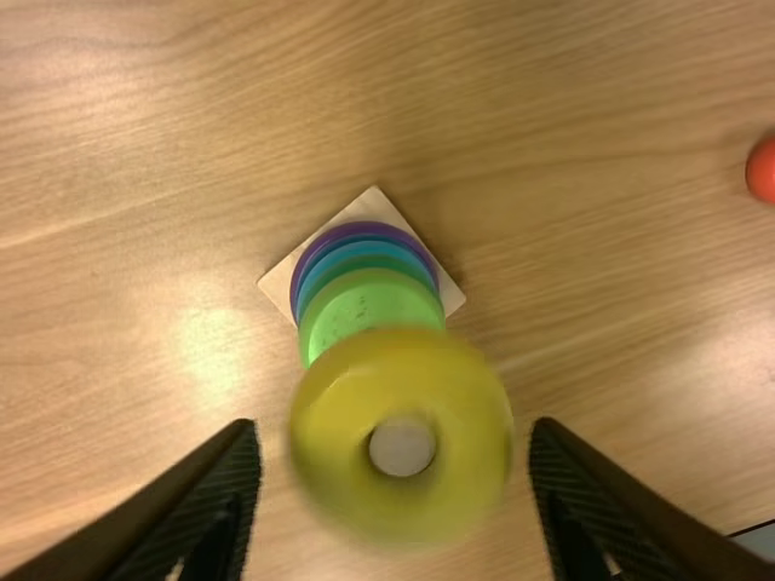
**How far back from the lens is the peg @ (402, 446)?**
roughly 10.0 centimetres

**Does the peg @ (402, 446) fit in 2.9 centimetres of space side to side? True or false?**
true

